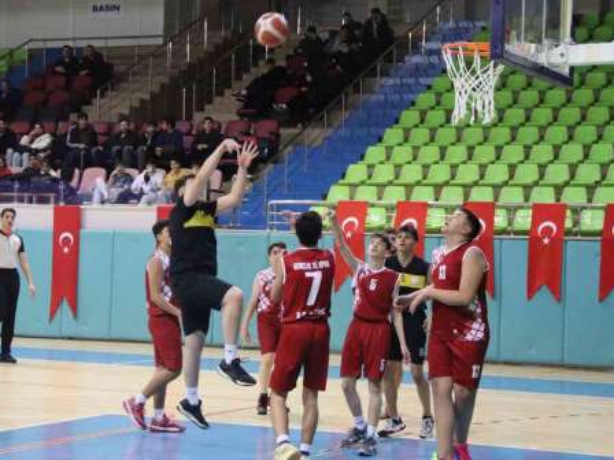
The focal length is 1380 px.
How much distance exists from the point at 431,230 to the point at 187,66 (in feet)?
39.0

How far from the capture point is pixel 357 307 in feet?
39.2

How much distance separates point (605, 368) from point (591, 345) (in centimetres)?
39

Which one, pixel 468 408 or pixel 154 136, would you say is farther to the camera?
pixel 154 136

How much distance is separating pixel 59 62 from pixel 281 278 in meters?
21.5

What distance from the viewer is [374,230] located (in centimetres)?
2081

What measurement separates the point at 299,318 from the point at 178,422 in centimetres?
315

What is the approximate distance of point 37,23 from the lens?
34.1 meters

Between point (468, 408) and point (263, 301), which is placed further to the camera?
point (263, 301)

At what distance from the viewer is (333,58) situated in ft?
90.9

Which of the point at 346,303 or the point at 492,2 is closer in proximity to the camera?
the point at 492,2

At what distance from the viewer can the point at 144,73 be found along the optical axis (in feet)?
102

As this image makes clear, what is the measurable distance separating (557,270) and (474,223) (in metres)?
9.69

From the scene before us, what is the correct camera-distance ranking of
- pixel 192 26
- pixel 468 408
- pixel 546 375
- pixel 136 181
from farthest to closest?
1. pixel 192 26
2. pixel 136 181
3. pixel 546 375
4. pixel 468 408

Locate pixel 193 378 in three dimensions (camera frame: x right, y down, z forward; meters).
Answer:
(-0.97, 1.28, 11.85)

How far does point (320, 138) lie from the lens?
26.5 m

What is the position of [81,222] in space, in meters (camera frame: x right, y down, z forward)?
(-3.79, -0.13, 23.19)

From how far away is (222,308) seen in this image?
1145cm

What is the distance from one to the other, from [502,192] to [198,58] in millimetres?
11582

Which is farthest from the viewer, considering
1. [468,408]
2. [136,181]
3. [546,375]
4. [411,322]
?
[136,181]

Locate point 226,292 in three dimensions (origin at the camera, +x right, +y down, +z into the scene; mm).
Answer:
(-668, 520, 11493)

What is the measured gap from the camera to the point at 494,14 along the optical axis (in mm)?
14024

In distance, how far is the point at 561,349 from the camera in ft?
64.7
